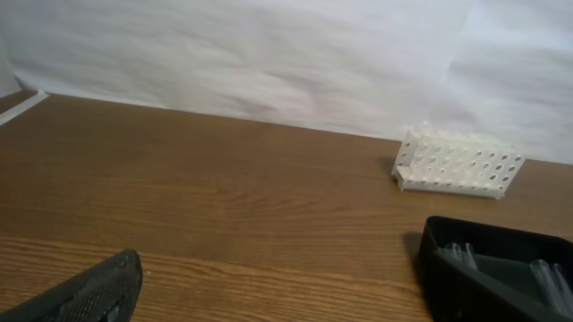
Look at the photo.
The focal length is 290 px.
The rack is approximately 9.7 cm in width.
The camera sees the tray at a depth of 34.2 cm.
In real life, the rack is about 18.6 cm long.
